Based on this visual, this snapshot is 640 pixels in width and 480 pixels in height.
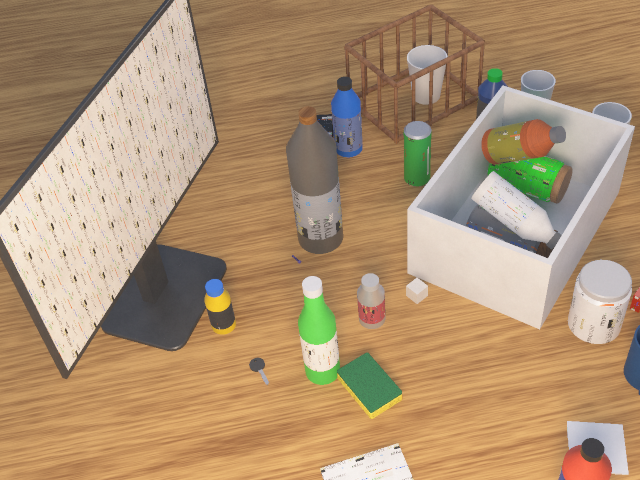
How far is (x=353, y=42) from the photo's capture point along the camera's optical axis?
1.871 m

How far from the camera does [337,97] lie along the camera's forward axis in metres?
1.768

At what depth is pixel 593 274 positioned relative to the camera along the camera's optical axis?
1442mm

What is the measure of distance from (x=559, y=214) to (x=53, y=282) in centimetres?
95.3

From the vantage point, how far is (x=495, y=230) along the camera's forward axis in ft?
5.197

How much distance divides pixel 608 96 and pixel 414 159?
0.512 meters

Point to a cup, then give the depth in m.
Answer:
[421, 61], 1.951 m

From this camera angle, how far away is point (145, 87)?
1403mm

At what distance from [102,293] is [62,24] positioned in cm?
112.4

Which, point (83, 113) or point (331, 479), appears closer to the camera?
point (83, 113)

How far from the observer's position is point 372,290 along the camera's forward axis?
1492 mm

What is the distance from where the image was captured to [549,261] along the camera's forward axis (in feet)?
4.631

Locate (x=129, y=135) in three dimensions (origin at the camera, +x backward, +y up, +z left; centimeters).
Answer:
(-138.7, 16.4, 29.8)

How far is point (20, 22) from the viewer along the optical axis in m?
2.300

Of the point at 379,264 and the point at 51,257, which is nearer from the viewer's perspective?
the point at 51,257

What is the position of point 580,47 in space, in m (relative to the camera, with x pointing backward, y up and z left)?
(-2.055, 0.446, -0.604)

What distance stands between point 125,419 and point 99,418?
4.5 centimetres

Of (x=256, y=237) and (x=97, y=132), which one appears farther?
(x=256, y=237)
